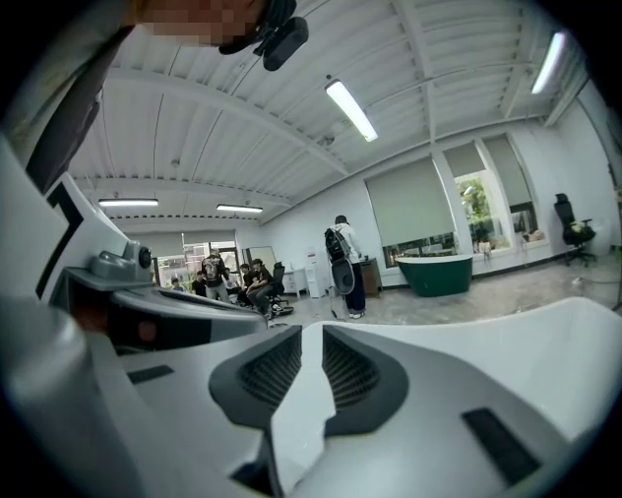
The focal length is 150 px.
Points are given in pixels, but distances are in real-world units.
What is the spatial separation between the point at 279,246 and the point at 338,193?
2.71m

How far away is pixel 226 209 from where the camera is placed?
312.6 cm

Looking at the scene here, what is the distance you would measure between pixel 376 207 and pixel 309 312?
2.67 metres

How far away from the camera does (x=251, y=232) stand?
517.3 centimetres

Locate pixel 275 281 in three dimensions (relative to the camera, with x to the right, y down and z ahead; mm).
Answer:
(-869, 798, 3496)

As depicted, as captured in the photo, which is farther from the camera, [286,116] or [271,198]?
[271,198]

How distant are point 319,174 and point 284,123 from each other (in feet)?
5.61

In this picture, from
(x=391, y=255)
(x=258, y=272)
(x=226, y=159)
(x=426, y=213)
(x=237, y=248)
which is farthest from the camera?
(x=237, y=248)

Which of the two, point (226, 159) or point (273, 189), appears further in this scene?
point (273, 189)

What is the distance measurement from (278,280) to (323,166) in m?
2.82

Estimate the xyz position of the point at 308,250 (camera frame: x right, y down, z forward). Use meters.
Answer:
(-0.067, 0.041, 4.051)

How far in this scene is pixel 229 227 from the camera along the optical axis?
4675mm

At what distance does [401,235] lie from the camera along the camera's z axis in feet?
9.53

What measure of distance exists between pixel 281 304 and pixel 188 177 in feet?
11.20

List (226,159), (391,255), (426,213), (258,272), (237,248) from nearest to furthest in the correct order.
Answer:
1. (226,159)
2. (426,213)
3. (391,255)
4. (258,272)
5. (237,248)

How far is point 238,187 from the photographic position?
3.06 m

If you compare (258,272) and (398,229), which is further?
(258,272)

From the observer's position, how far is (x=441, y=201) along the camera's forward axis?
2.32m

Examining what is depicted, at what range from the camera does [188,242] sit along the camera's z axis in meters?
3.86

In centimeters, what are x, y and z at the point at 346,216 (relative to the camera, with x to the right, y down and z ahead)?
(88.3, -81.3, 356.1)

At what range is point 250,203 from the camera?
4059 mm

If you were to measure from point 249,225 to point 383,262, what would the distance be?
14.769 ft

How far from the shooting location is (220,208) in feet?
9.93
